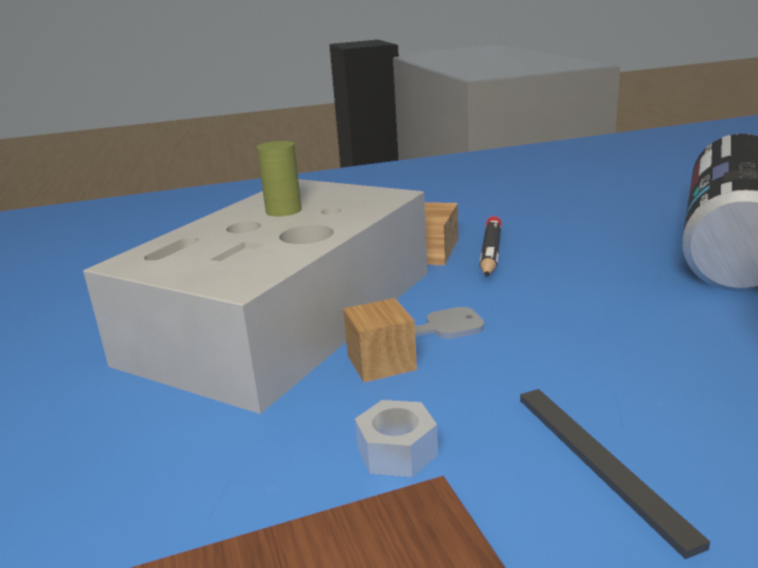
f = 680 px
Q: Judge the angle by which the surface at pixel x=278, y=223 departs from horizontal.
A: 0 deg
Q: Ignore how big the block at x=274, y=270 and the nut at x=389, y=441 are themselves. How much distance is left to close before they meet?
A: 4.8 centimeters
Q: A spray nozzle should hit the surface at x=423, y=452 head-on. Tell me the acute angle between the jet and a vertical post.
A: 90 deg
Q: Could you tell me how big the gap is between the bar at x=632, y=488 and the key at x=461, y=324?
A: 5.7 centimeters
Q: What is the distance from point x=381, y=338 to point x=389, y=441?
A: 6.3 centimeters
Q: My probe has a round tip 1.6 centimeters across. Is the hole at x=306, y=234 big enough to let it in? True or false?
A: true
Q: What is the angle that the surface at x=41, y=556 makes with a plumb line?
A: 90 deg
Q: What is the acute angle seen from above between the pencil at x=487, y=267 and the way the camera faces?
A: 13 deg
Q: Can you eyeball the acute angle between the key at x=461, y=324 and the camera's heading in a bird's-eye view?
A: 75 deg
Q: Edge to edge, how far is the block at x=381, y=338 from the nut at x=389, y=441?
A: 3.5 centimeters
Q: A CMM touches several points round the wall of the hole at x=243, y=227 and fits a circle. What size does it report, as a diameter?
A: 1.7 centimeters
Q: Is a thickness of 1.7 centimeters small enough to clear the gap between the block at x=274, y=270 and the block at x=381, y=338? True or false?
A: false
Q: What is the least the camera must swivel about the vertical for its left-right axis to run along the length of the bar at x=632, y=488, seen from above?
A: 69 deg
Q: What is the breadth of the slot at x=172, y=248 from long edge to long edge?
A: 1.1 centimeters
